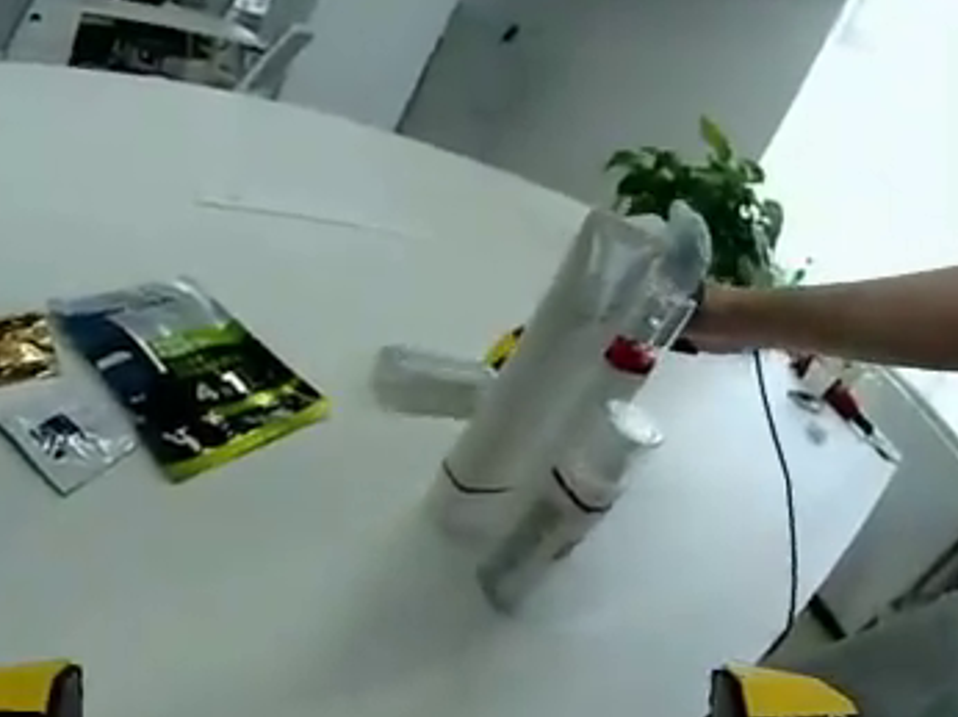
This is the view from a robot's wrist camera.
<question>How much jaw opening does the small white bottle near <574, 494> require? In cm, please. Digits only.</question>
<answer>3.2</answer>
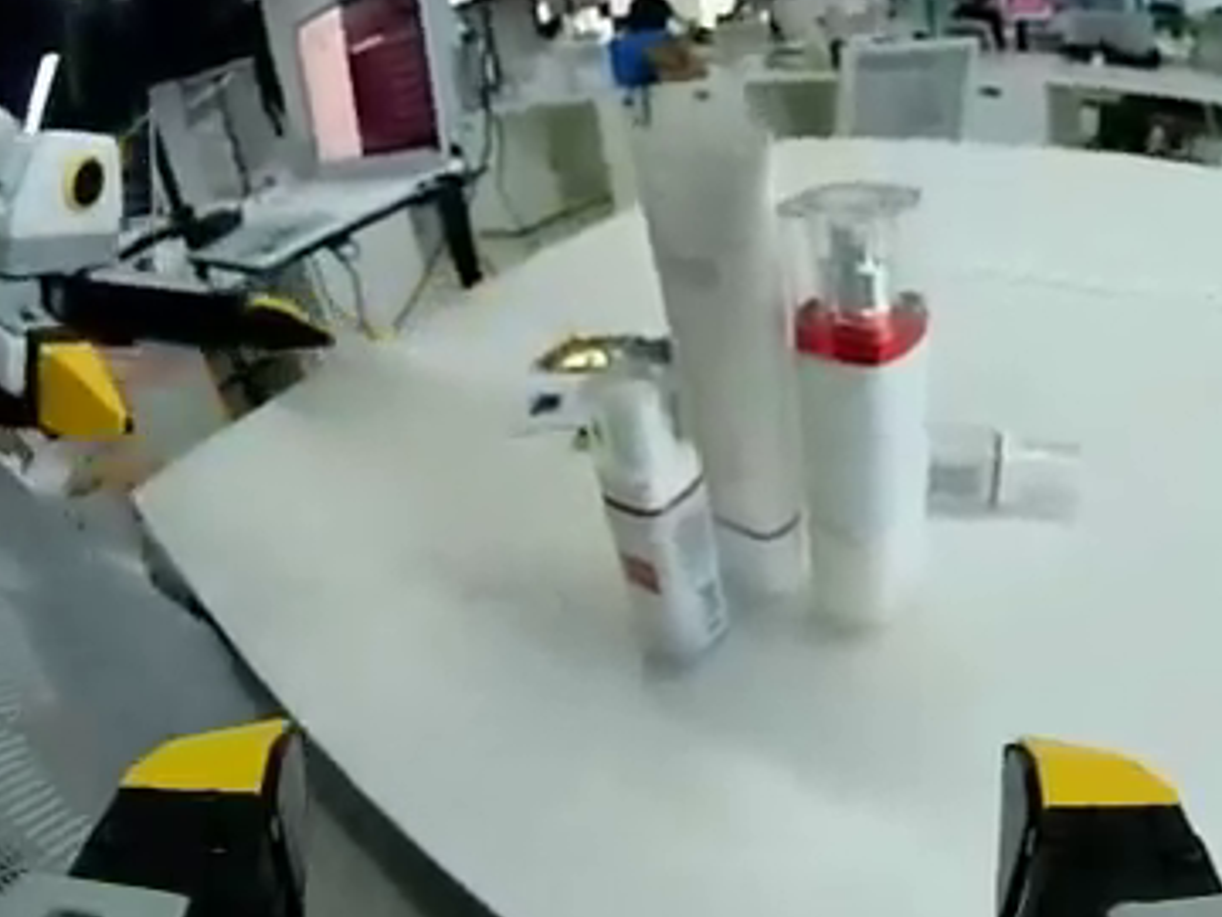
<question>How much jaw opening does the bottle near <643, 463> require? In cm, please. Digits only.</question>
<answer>3.3</answer>
